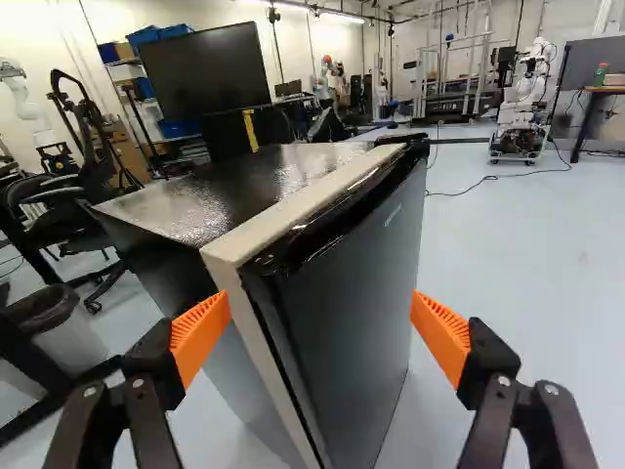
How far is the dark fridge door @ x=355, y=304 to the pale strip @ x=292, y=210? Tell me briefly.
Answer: Best guess: 0.14 m.
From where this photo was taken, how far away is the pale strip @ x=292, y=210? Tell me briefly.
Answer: Around 0.24 m.
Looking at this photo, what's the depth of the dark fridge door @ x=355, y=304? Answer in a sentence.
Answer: The dark fridge door @ x=355, y=304 sits about 0.29 m away.
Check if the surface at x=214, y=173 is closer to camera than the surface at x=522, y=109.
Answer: yes
